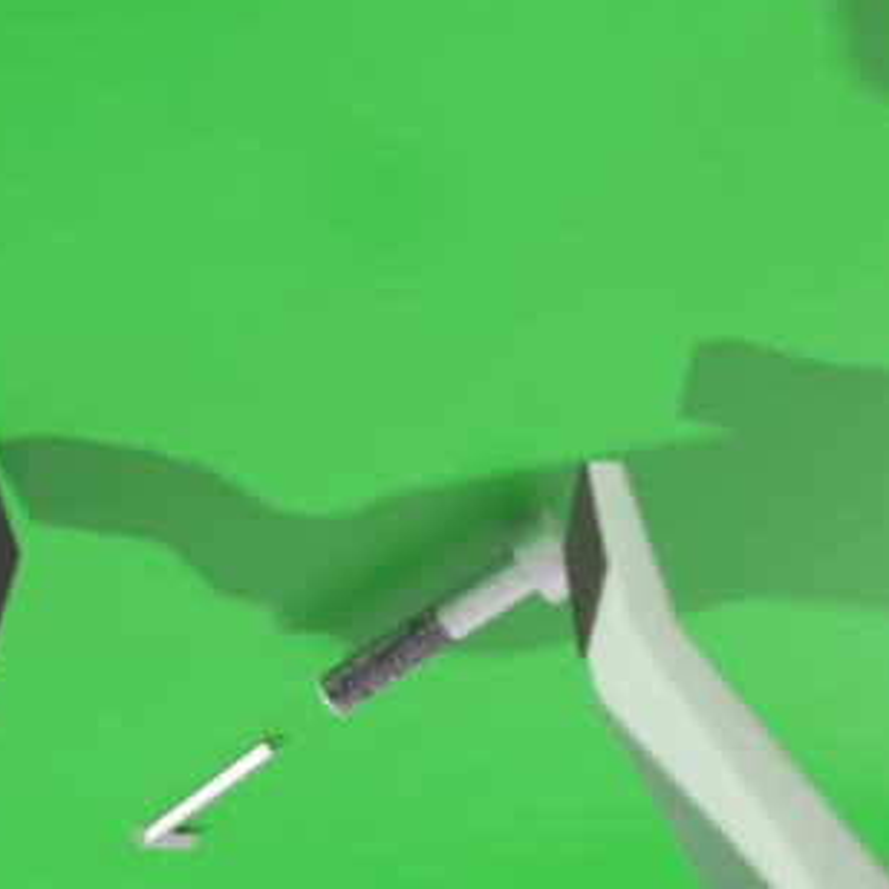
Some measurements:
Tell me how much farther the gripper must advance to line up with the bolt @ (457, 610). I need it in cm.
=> ~2.2cm.
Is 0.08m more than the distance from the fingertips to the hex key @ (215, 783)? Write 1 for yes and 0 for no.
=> 0
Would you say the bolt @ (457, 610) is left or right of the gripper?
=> Right.
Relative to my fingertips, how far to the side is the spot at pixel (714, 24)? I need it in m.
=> 0.049m to the right.
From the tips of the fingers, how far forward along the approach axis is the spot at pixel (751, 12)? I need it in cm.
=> ~3.4cm.
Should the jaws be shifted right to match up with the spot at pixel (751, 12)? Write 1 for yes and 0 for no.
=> 1
